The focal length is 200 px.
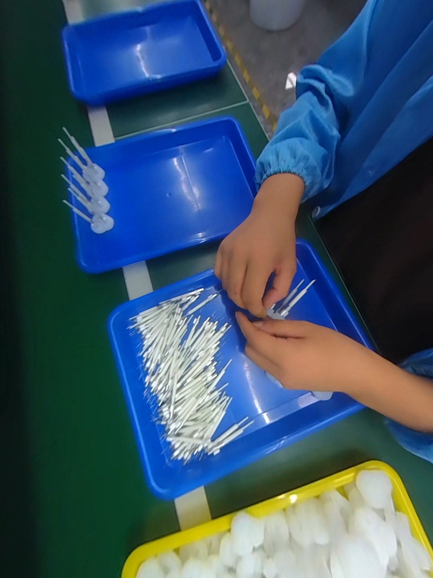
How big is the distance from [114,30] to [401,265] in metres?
0.77

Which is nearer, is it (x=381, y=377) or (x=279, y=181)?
(x=381, y=377)

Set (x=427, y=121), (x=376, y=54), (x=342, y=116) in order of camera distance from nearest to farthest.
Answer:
(x=427, y=121) → (x=376, y=54) → (x=342, y=116)

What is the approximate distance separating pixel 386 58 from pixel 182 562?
1.858ft

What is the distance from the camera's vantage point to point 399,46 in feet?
0.60

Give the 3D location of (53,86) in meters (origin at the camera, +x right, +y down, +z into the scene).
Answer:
(-0.697, -0.865, 0.845)

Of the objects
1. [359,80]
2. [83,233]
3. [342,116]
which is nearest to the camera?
[359,80]

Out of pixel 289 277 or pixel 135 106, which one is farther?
pixel 135 106

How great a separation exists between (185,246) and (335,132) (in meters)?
0.25

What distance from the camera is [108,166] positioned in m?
0.38

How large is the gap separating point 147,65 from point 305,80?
460 mm

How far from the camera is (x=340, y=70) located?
24.9cm

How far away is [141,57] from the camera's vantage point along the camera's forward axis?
1.563 ft

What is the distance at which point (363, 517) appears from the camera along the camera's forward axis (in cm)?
21.8

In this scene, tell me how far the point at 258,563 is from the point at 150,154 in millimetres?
611

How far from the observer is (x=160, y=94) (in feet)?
1.50

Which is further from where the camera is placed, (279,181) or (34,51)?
(34,51)

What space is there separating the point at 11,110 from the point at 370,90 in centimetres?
148.7

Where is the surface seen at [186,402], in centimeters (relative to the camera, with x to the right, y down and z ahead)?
(-4.1, 15.4, 26.9)

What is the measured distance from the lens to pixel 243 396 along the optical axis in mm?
282

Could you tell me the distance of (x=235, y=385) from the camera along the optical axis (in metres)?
0.28

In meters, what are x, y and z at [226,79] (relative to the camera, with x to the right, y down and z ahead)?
(0.023, -0.473, 0.448)

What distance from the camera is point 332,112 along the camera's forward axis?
0.26m
